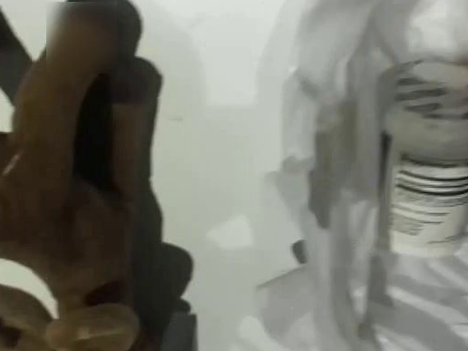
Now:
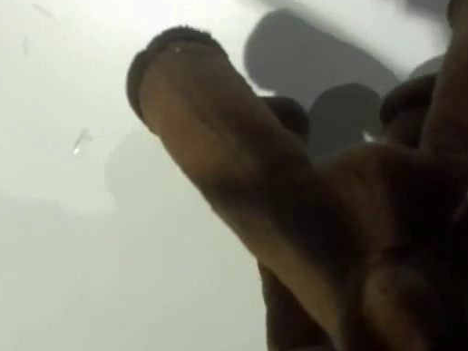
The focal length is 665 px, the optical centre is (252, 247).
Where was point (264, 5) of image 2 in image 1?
hidden
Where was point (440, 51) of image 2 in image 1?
[183, 164]
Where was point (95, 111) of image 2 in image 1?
out of view
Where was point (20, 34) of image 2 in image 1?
out of view
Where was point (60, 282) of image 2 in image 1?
out of view
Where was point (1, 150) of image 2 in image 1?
out of view
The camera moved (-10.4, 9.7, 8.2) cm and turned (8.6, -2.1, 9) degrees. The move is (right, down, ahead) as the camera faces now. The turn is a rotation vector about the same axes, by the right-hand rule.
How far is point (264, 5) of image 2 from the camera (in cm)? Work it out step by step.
Same point in image 1: hidden, so can't triangulate
Depth by eye ≈ 27.7 cm
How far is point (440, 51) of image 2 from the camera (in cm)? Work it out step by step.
Same point in image 1: (183, 164)
Lens distortion: small
Corrected for the turn = (183, 164) rotated by (-8.6, 2.1, -9) degrees = (204, 274)
Shift in x = 204 - 440 = -236 px
Pixels from centre = 204 - 252 = -48 px
Depth = (focal length * move right - pixels from centre * move ahead) / shift = (665 * (-10.4) - (-48) * 8.2) / (-236) = (-6916 - (-393.6)) / (-236) = -6522.4 / (-236) = 27.6 cm
